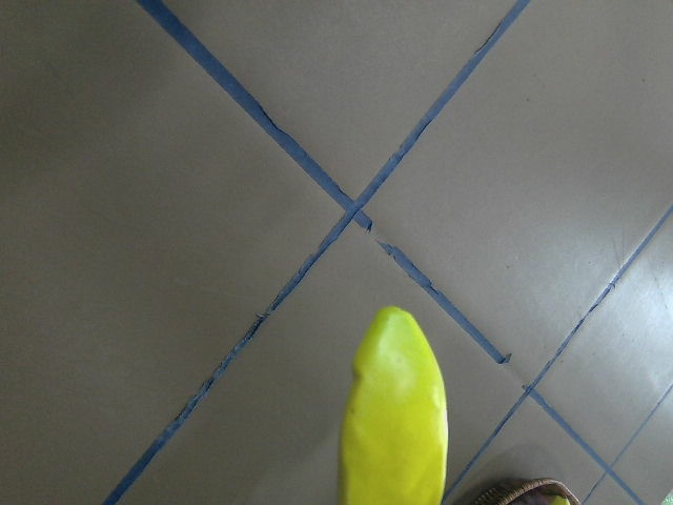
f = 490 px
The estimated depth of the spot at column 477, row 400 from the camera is 57.8 centimeters.
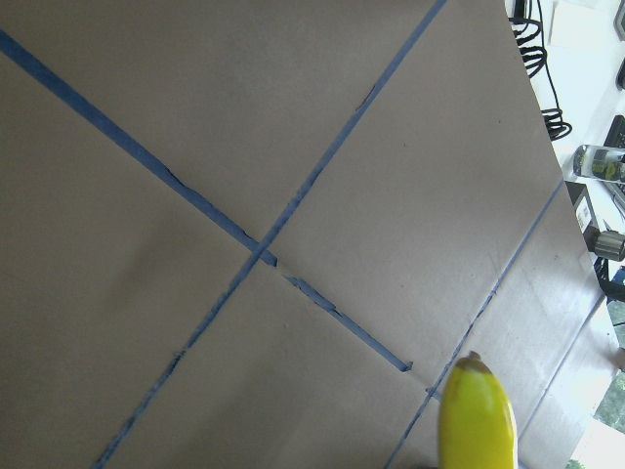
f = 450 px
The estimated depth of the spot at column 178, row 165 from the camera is 34.0 centimeters.
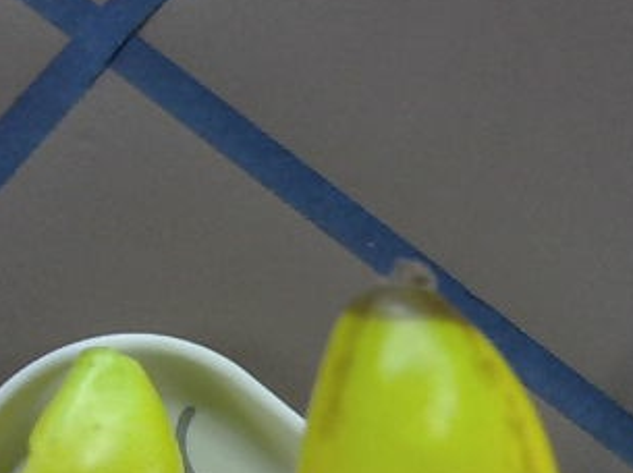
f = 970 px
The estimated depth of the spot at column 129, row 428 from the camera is 17.1 centimeters.
